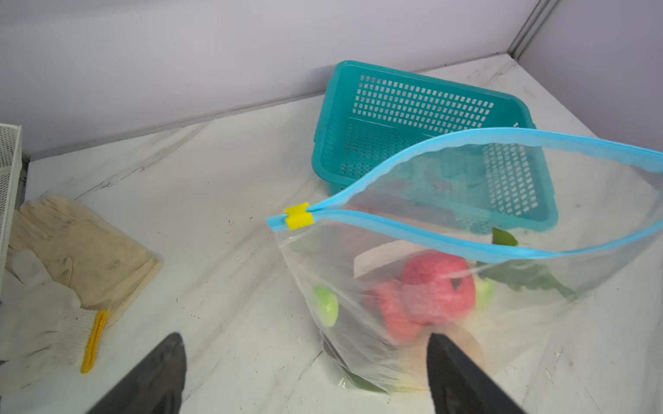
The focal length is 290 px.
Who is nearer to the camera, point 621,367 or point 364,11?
Point 621,367.

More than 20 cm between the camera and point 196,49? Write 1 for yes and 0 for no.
1

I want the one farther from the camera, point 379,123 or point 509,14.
The more distant is point 509,14.

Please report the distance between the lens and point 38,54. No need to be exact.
Depth: 38 cm.

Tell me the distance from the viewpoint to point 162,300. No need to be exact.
40 cm or so.

